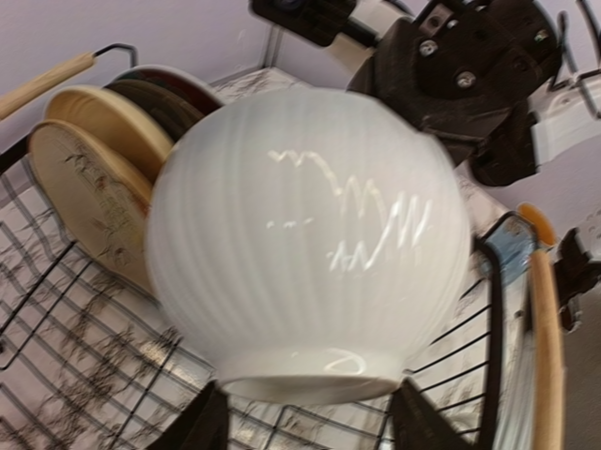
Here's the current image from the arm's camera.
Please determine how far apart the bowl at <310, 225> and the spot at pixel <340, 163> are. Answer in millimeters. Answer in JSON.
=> {"estimate_mm": 17}
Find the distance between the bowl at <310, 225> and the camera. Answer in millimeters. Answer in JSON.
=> {"estimate_mm": 71}
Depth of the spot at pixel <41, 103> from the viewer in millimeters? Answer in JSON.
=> {"estimate_mm": 310}
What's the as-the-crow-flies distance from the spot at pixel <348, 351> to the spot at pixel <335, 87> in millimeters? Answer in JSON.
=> {"estimate_mm": 724}
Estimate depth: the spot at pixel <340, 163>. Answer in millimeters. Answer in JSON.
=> {"estimate_mm": 74}
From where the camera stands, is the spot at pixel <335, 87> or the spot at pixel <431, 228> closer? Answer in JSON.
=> {"estimate": "spot at pixel <431, 228>"}
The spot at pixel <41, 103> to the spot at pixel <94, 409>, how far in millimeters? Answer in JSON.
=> {"estimate_mm": 395}
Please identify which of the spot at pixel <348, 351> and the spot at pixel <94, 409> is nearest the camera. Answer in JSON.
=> {"estimate": "spot at pixel <348, 351>"}
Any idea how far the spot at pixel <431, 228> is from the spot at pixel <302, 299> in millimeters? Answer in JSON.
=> {"estimate_mm": 39}
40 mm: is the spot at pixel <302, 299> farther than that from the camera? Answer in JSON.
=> {"estimate": true}
